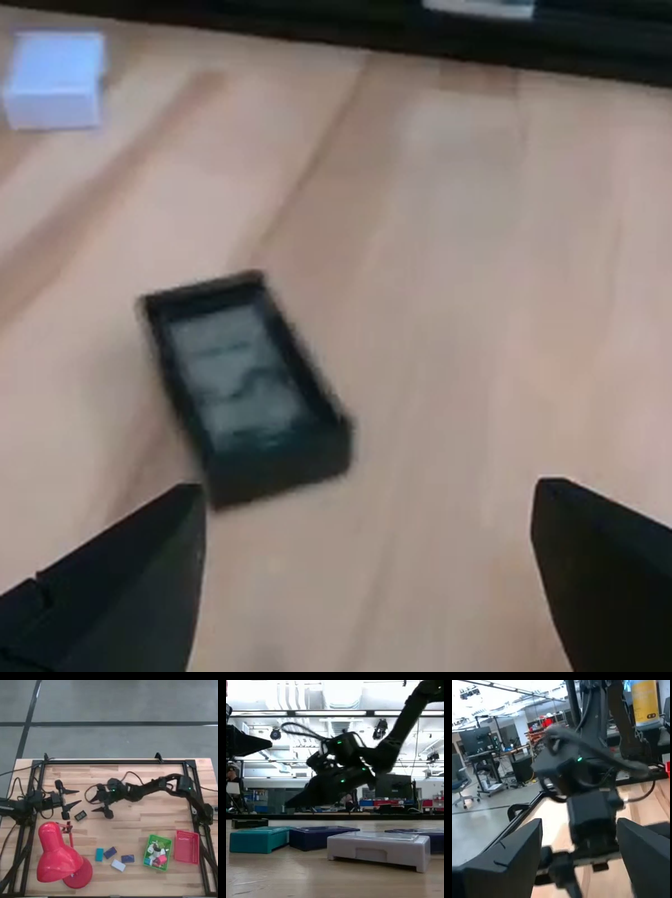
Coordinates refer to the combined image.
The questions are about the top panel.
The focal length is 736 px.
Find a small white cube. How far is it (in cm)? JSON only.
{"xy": [54, 77], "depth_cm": 28.3}
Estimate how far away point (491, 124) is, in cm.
29.5
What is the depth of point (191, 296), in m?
0.189
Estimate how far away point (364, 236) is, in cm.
23.7
